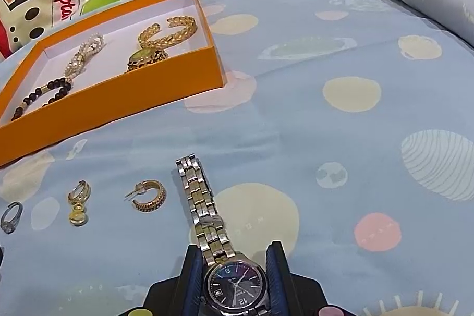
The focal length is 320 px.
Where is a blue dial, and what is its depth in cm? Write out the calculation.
Location: (237, 282)
Opposite edges: (235, 260), (235, 310)
Apparent size = 310 - 260 = 50 px
Real size ~ 1.8 cm
Depth = focal length * real size / apparent size = 320 * 1.8 / 50 = 11.5 cm
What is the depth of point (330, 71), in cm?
19.9
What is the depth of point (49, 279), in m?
0.140
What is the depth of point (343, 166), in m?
0.147
